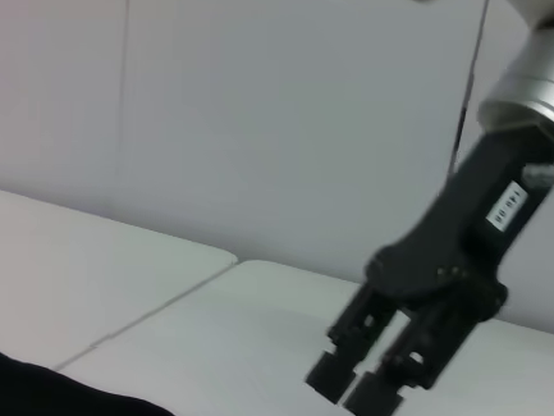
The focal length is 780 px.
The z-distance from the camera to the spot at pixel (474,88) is 73.0 cm.
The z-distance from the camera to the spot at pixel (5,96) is 89.1 cm.
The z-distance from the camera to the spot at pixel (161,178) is 85.3 cm.
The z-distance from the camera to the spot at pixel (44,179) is 90.0 cm.
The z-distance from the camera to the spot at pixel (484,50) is 72.1 cm.
